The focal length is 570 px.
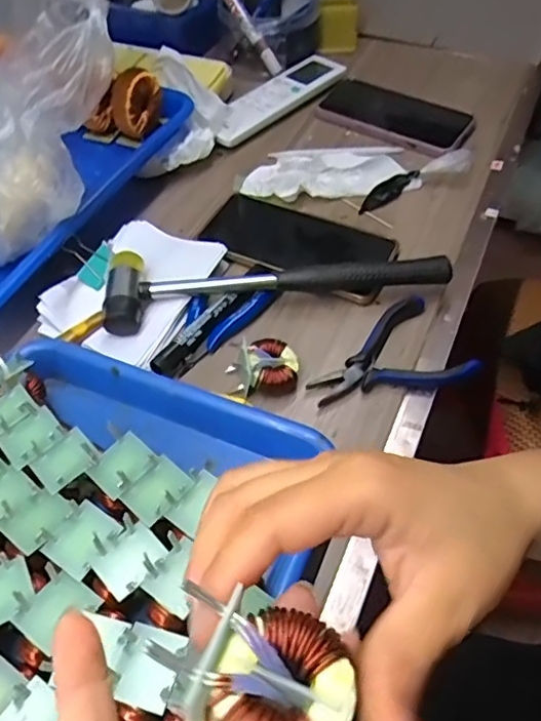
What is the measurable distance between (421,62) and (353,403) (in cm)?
52.4

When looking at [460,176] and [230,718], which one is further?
[460,176]

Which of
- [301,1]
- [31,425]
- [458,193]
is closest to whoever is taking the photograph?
[31,425]

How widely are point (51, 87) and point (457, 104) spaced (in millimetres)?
566

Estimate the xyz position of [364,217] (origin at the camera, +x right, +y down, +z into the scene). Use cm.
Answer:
(8.5, -12.9, 52.0)

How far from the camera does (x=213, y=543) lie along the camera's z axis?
0.610 feet

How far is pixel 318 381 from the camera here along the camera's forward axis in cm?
41.0

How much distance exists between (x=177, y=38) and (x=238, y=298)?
0.405 m

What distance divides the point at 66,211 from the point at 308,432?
25.1cm

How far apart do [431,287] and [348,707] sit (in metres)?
0.355

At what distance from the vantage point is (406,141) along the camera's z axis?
579 millimetres

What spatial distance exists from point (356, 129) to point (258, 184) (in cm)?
14.0

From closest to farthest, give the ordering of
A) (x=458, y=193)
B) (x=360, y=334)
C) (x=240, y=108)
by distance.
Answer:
(x=360, y=334), (x=458, y=193), (x=240, y=108)

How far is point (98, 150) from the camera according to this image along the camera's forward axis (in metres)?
0.552

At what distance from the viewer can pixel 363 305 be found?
46.2cm

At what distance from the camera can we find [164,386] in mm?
391

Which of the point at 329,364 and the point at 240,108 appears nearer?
the point at 329,364

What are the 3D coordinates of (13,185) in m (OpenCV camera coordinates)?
(-0.193, -0.132, 0.430)

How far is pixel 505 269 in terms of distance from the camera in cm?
141.8

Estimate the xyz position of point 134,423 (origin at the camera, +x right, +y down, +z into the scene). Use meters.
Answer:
(-0.097, 0.045, 0.408)

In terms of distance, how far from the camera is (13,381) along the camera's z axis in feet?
1.238

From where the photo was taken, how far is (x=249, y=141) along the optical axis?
0.593 m

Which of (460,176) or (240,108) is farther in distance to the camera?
(240,108)
